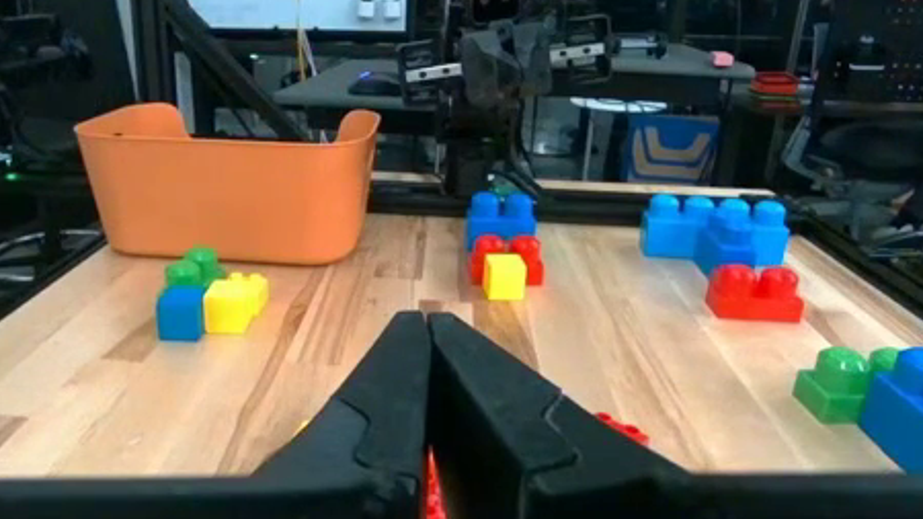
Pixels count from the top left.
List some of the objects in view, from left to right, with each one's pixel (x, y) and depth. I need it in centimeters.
orange plastic bin: [156, 189]; 59.8 cm
blue toy block: [179, 310]; 47.7 cm
green toy block: [181, 271]; 51.7 cm
green toy block: [206, 259]; 53.9 cm
yellow toy block: [228, 306]; 48.9 cm
red toy block: [487, 245]; 58.9 cm
yellow toy block: [505, 277]; 56.0 cm
red toy block: [528, 249]; 58.3 cm
blue toy block: [667, 230]; 65.2 cm
blue toy block: [727, 238]; 60.2 cm
red toy block: [733, 290]; 53.3 cm
blue toy block: [770, 230]; 61.0 cm
green toy block: [835, 390]; 40.1 cm

